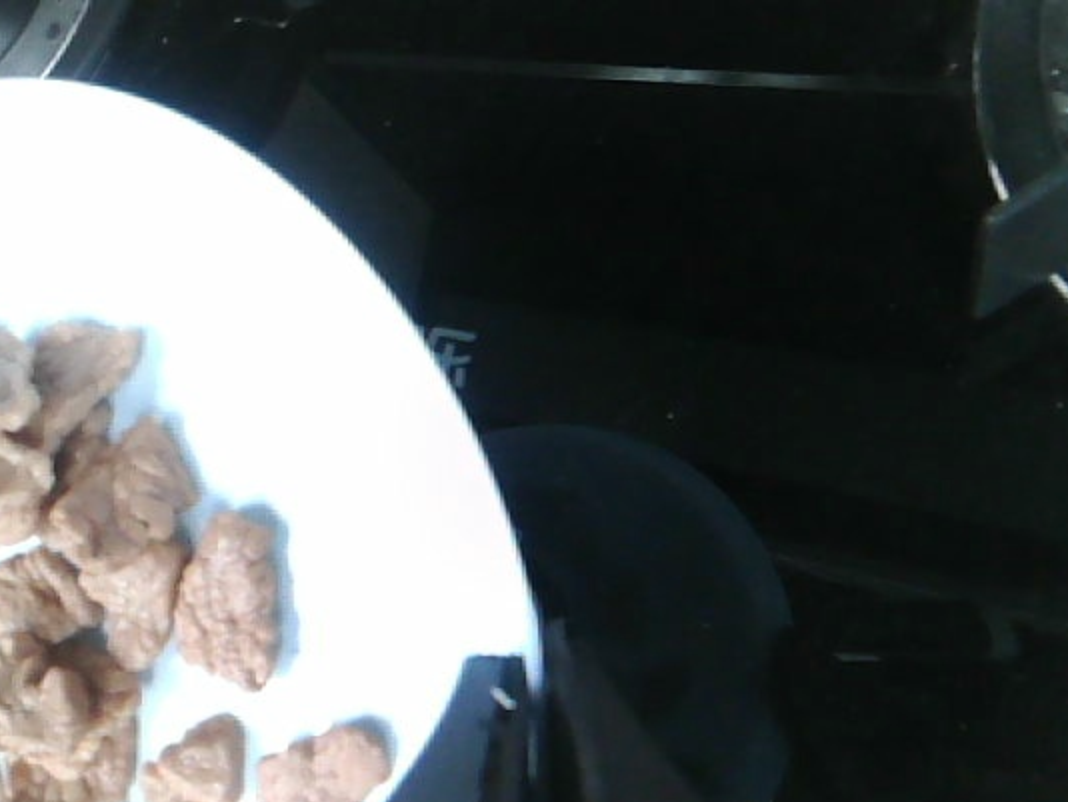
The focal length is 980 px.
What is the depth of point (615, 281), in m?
0.245
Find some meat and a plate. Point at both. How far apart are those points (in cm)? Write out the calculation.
Meat: pixel (227, 609), depth ≈ 14.4 cm
Plate: pixel (45, 201), depth ≈ 14.2 cm
Difference in the image plane ≈ 6.4 cm
Depth difference = 14.4 - 14.2 = 0.2 cm
Straight-line distance = √(difference in the image plane² + depth difference²) = √(6.4² + 0.2²) = 6.4 cm
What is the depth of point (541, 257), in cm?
25.3
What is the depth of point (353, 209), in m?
0.280
